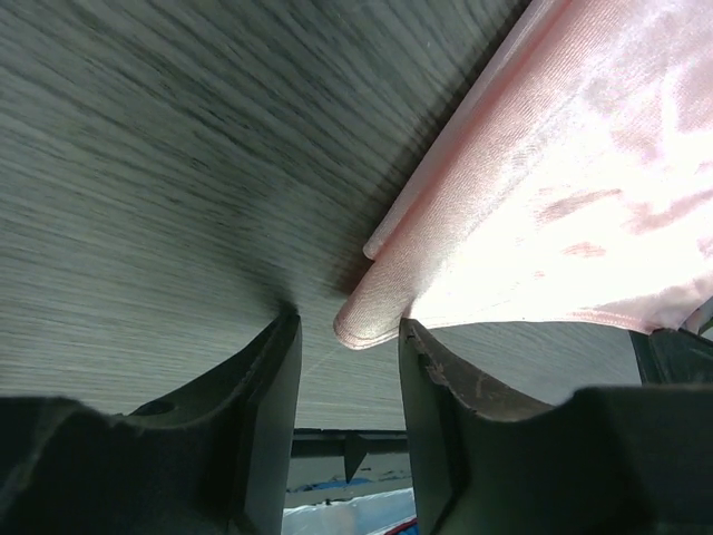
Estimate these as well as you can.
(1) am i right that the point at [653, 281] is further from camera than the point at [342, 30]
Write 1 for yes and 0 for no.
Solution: 1
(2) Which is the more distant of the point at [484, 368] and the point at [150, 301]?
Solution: point at [484, 368]
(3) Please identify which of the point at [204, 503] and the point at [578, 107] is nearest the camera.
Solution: point at [204, 503]
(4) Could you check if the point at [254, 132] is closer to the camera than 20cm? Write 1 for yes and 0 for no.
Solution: 1
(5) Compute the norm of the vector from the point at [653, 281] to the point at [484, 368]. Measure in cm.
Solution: 10.2
